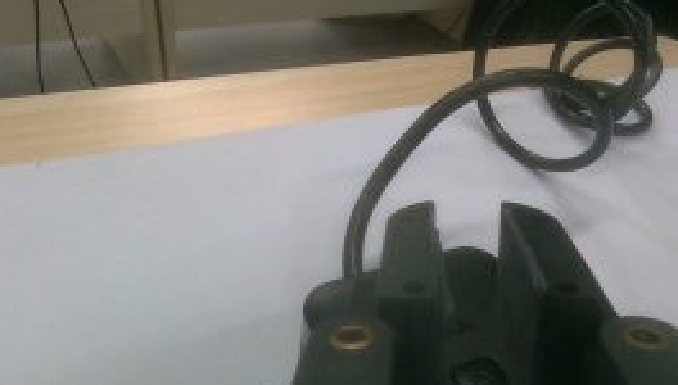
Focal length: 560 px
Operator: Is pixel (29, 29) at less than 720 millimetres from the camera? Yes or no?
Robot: no
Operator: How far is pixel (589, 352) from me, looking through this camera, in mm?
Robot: about 73 millimetres
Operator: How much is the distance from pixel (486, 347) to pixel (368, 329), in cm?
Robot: about 4.8 centimetres
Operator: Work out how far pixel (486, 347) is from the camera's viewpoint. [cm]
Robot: about 11.3 centimetres
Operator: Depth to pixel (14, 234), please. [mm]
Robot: about 227 millimetres
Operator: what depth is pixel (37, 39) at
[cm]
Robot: about 125.1 centimetres
